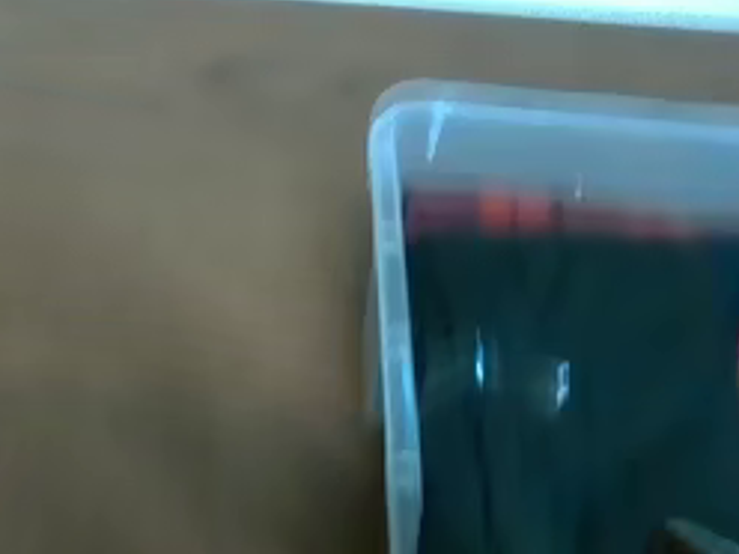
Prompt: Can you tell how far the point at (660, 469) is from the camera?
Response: approximately 0.344 m

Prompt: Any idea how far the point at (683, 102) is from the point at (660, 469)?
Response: approximately 0.395 m

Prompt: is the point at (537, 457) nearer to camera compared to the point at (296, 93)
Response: yes

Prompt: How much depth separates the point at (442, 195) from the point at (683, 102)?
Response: approximately 0.233 m

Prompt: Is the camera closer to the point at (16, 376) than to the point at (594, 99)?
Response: yes

